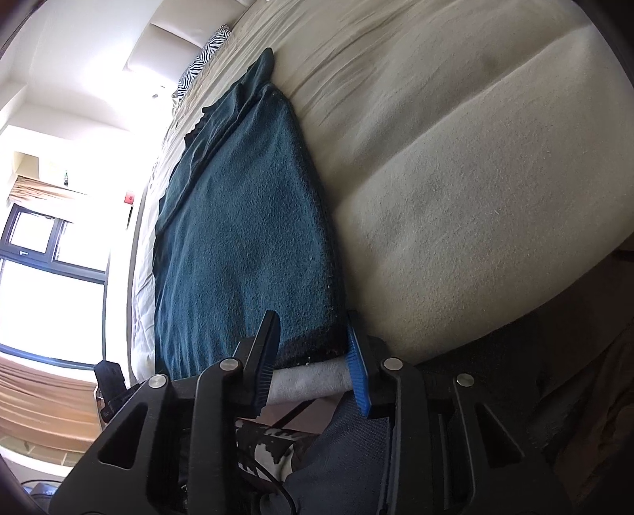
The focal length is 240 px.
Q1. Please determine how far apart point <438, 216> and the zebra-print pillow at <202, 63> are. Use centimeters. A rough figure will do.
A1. Around 175 centimeters.

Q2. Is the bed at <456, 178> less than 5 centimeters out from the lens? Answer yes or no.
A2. No.

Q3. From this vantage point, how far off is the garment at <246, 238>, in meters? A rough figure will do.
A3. Around 0.24 meters.

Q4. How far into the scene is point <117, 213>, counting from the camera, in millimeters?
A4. Around 2091 millimeters.

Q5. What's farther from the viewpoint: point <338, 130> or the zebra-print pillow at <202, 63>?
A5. The zebra-print pillow at <202, 63>.

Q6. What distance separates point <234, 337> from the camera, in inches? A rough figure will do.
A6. Around 9 inches.

